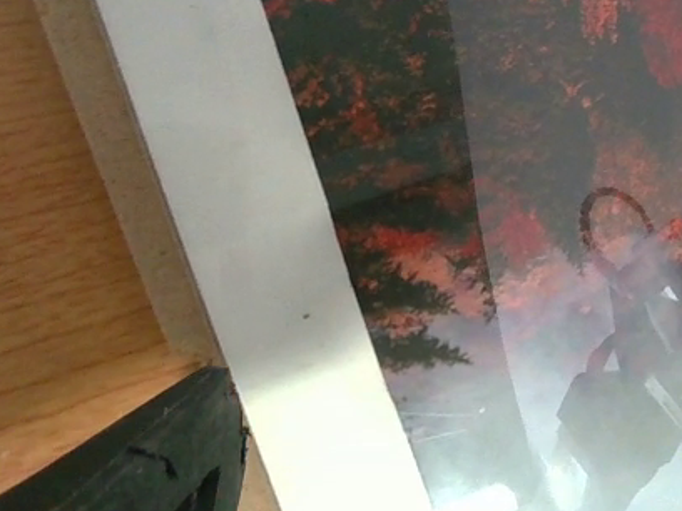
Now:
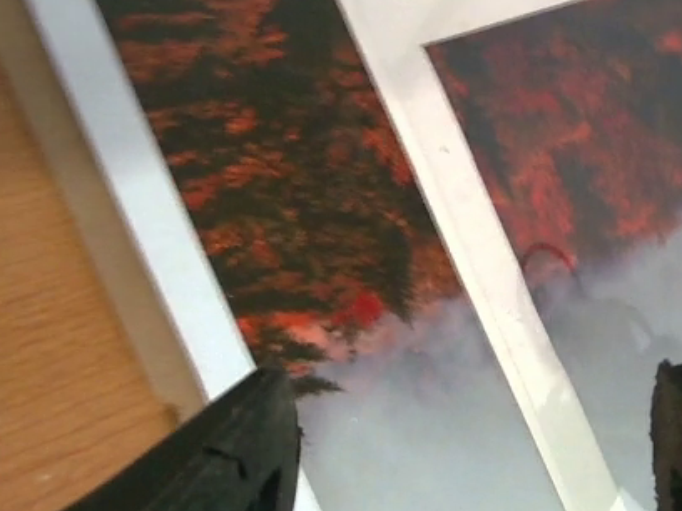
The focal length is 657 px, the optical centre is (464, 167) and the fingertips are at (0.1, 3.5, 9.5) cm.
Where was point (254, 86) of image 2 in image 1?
out of view
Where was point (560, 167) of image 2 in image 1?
out of view
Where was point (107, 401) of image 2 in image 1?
[91, 340]
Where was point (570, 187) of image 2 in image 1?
out of view
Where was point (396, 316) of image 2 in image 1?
[562, 253]
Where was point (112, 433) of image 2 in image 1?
[98, 393]
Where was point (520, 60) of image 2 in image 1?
out of view
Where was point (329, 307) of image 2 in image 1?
[461, 227]
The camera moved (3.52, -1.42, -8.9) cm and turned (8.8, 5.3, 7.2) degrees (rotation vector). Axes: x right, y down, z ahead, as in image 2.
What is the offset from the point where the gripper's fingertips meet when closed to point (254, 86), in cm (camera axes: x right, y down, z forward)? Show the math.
Match in image 1: out of view, so can't triangulate
Depth by eye ≈ 22.0 cm
Right of the camera = (x - centre x) · depth / focal length = (254 - 464) · 22.0 / 657 = -7.0 cm
Down from the camera = (y - centre y) · depth / focal length = (86 - 167) · 22.0 / 657 = -2.7 cm
Offset = (right, down, depth) - fingertips = (-7.0, -2.7, 22.0) - (0.1, 3.5, 9.5) = (-7.1, -6.2, 12.5) cm
Would the fingertips close on that exact spot? no
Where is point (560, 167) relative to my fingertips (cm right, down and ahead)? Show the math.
Match in image 1: out of view, so can't triangulate
Depth by eye ≈ 27.7 cm
Right of the camera = (x - centre x) · depth / focal length = (560 - 464) · 27.7 / 657 = 4.0 cm
Down from the camera = (y - centre y) · depth / focal length = (167 - 167) · 27.7 / 657 = 0.0 cm
Offset = (right, down, depth) - fingertips = (4.0, 0.0, 27.7) - (0.1, 3.5, 9.5) = (3.9, -3.5, 18.2) cm
Would the fingertips close on that exact spot? no
